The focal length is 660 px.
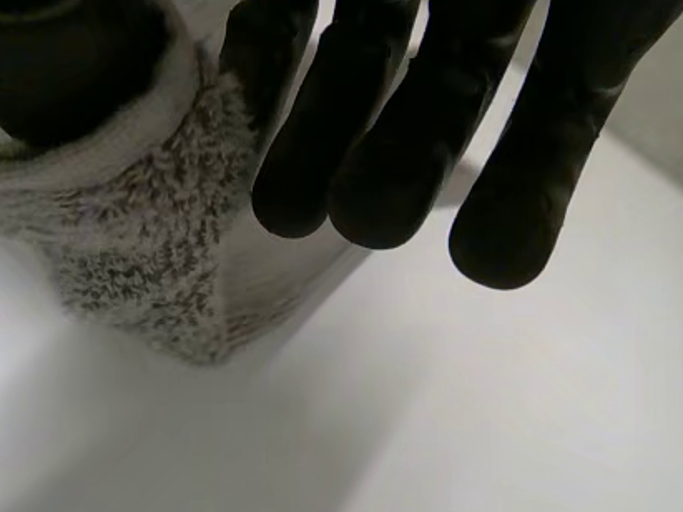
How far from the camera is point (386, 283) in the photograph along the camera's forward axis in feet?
1.111

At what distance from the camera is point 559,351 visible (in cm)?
37.0

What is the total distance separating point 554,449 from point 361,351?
104mm

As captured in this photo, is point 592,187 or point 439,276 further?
point 592,187

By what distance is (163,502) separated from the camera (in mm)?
220

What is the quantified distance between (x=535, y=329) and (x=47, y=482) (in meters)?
0.269

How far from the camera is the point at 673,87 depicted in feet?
1.981

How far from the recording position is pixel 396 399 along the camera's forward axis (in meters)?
0.296

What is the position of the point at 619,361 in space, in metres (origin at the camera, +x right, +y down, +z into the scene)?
(0.159, 0.061, 0.385)

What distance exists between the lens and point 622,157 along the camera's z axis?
62.1cm

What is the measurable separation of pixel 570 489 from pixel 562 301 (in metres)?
0.137

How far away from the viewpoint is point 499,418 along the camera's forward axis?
31.5cm

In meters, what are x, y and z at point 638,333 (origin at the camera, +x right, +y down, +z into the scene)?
(0.184, 0.049, 0.418)

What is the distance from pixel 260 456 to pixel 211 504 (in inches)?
1.09

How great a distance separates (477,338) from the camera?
348 millimetres

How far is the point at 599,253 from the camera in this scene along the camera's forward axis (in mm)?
477

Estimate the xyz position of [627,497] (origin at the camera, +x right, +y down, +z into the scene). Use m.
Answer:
(0.134, 0.114, 0.311)

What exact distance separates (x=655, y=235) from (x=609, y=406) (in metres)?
0.241

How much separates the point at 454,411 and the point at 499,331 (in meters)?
0.070
